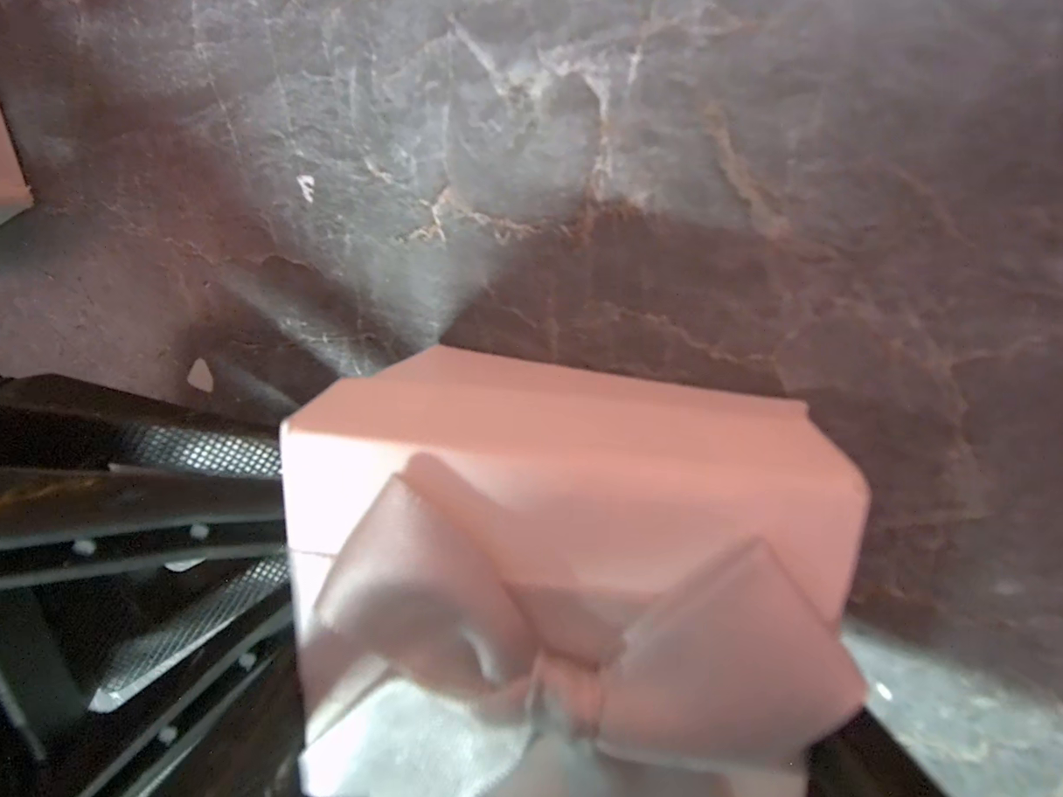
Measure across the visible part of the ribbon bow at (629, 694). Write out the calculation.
Real size ≈ 5.8 cm
Edges: (357, 647), (832, 729)
Apparent size = √((832 - 357)² + (729 - 647)²) = 482 px
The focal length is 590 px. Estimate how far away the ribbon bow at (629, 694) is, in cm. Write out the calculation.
Distance from the camera = focal length · real size / apparent size = 590 · 5.8 / 482 = 7.1 cm
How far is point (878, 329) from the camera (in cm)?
9.6
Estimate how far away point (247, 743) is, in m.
0.07
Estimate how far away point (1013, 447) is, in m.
0.09
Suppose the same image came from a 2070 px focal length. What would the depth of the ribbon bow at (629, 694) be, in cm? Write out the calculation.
Distance from the camera = focal length · real size / apparent size = 2070 · 5.8 / 482 = 24.9 cm
